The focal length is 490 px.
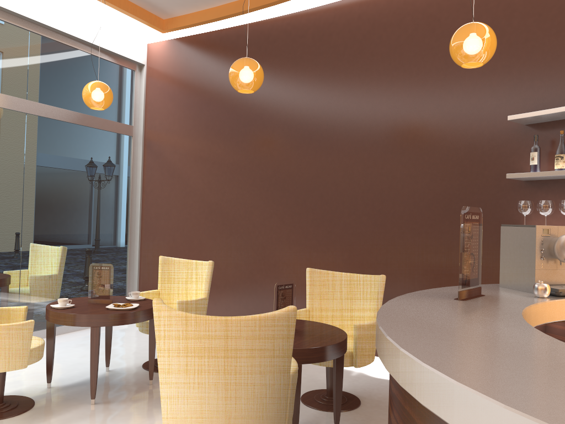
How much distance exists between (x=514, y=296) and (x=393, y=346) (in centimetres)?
123

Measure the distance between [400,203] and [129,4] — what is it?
400 cm

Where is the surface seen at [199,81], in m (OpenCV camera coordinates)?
(-1.07, -1.68, 6.31)

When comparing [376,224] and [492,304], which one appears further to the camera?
[376,224]

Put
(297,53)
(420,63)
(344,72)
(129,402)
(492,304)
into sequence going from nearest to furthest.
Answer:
(492,304) → (129,402) → (420,63) → (344,72) → (297,53)

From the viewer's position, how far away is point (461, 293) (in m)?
2.15

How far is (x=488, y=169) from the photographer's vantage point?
13.5 ft

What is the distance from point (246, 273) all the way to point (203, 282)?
3.47 feet

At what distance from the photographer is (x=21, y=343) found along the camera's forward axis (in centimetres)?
333

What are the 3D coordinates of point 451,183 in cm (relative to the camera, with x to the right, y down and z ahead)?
(151, -26, 438)

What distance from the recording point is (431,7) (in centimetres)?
458

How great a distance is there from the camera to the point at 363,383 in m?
4.34

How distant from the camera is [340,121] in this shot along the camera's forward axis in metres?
5.21

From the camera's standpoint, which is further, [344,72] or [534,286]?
[344,72]

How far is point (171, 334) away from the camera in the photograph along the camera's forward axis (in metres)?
2.28

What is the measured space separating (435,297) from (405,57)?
322 cm

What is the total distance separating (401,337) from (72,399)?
10.6 ft

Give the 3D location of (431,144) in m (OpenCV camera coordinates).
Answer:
(1.38, -0.62, 4.53)

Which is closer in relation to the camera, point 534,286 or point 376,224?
point 534,286

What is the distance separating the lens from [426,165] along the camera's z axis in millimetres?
4561

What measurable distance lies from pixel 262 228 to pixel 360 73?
2050 mm

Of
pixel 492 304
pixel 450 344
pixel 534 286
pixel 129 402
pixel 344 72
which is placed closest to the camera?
pixel 450 344

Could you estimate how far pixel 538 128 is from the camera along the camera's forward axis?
3809 mm
